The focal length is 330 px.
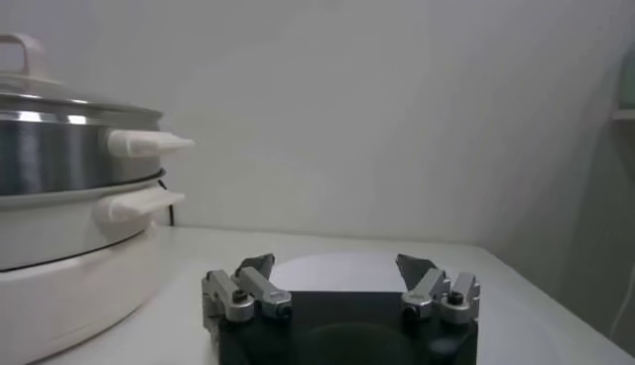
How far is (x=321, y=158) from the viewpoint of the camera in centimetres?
65.1

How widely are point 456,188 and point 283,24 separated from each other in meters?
0.47

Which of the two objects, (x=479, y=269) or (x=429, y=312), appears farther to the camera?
(x=479, y=269)

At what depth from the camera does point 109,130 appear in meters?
0.29

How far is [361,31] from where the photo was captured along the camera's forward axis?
0.60 meters

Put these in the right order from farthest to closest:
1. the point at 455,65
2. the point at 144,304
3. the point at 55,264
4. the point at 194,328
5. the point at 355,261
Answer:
the point at 455,65 → the point at 355,261 → the point at 144,304 → the point at 194,328 → the point at 55,264

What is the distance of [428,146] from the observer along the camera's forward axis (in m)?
0.65

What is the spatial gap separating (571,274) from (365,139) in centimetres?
54.2

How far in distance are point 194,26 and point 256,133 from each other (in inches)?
9.02

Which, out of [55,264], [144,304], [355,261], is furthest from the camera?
[355,261]

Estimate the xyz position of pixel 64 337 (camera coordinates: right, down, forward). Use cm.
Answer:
(-22.2, 13.3, 27.9)

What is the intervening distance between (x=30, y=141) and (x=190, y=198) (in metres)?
0.43

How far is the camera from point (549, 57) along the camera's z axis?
0.61 meters

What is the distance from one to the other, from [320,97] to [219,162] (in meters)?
0.24

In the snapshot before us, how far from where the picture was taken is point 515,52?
0.61 meters

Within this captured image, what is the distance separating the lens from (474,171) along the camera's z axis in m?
0.66

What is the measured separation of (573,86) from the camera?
2.051 feet

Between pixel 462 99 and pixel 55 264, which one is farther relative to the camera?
pixel 462 99

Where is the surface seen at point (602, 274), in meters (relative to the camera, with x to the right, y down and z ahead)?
(0.611, 0.196, 0.699)

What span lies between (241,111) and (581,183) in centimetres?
70.7

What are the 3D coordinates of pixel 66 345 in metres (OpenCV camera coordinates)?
(-0.224, 0.142, 0.284)

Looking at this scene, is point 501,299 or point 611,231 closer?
point 501,299

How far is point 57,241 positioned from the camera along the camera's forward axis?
0.27 metres
